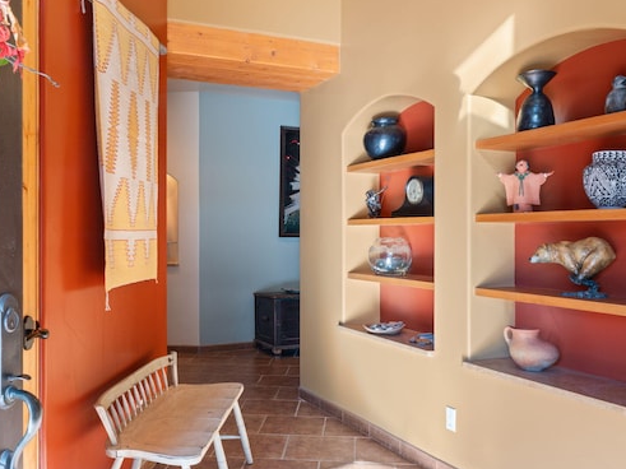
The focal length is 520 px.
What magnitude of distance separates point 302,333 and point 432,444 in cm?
154

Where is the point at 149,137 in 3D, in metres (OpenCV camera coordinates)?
(-0.83, -0.50, 2.62)

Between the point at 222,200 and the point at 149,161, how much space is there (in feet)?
10.7

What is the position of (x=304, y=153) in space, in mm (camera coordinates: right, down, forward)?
(-75, -650, 4201)

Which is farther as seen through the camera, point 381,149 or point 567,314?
point 381,149

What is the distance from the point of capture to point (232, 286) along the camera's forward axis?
19.5 ft

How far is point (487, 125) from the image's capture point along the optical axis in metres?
2.73

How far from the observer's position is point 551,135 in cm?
235

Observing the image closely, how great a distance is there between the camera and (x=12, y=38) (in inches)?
33.3

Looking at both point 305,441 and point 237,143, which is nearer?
point 305,441

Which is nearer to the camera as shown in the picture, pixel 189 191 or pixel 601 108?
pixel 601 108

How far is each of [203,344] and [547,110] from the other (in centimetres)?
442

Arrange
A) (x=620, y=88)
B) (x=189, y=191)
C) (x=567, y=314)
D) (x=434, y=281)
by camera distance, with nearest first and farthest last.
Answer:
(x=620, y=88)
(x=567, y=314)
(x=434, y=281)
(x=189, y=191)

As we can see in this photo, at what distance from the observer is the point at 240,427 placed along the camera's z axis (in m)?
2.96

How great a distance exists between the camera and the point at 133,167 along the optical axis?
239cm

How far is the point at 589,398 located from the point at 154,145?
2313 millimetres

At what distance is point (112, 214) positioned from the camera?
2.16 m

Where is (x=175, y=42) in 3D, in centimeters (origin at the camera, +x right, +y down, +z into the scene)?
(-85, -118, 320)

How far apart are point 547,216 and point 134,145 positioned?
1886 millimetres

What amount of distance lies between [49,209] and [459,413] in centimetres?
219

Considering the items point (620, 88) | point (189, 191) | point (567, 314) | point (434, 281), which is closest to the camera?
point (620, 88)

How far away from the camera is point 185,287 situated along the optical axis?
5.75 meters

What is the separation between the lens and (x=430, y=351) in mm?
2947
